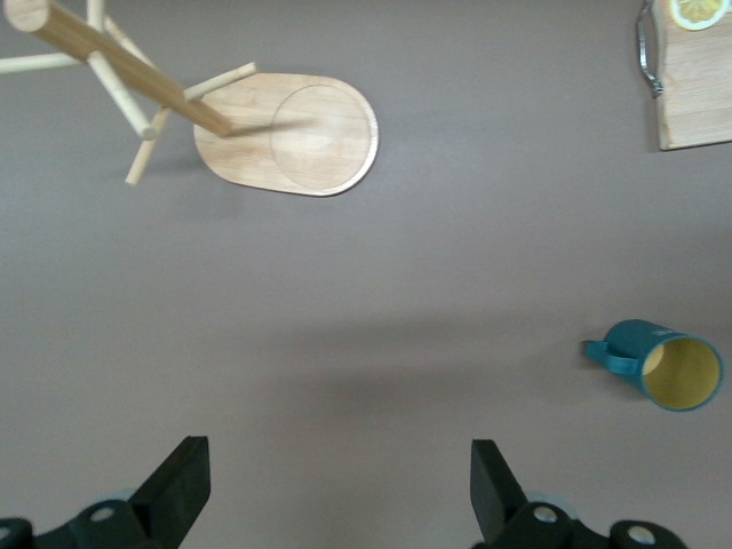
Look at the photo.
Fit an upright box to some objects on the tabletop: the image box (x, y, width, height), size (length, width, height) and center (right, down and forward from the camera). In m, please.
- blue mug: [584, 319, 140, 93]; [0.114, 0.085, 0.086]; [0.329, 0.093, 0.495] m

